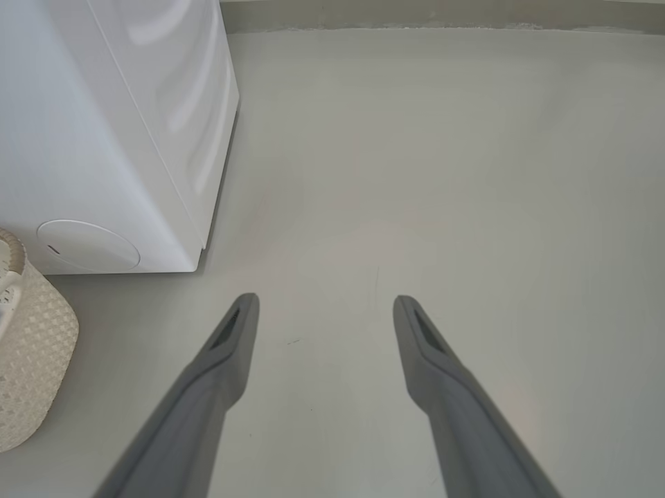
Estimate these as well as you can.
Work out how far the spot at pixel column 594, row 433 is from the camera's viewpoint. In cm, please. Number only. -> 30.0
which is deeper the round cap @ column 86, row 245 or the basket @ column 30, row 346 -> round cap
Camera-to-spot at pixel column 17, row 303 range (cm)? Number only. -> 26.4
how much behind the spot at pixel column 378, row 261 is the spot at pixel column 534, row 96
In cm, please. Number only. -> 18.5
The basket @ column 30, row 346 and the round cap @ column 86, row 245: distance (cm)? Number only. -> 10.4
At what distance from the camera does the spot at pixel column 441, row 72 appear (cm)? Number only. -> 63.8
